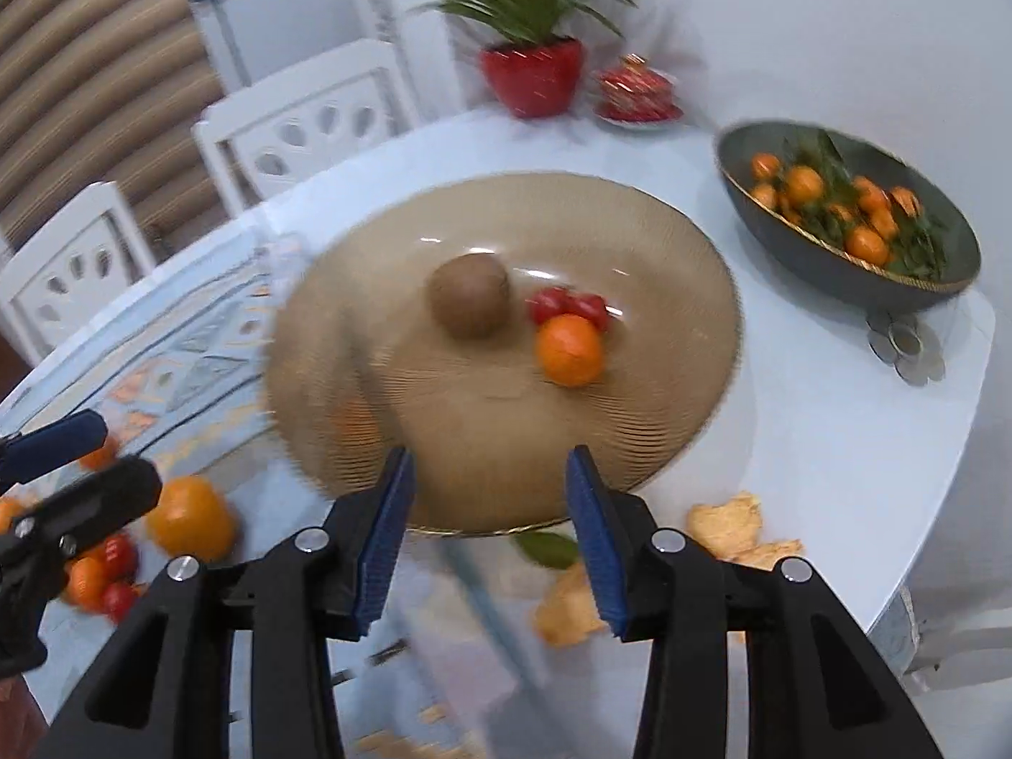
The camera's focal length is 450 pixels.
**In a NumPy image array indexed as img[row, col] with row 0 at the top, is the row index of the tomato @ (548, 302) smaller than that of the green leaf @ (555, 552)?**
yes

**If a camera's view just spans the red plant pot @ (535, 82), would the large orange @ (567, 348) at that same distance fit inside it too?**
yes

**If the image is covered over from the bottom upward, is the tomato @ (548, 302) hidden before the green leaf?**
no

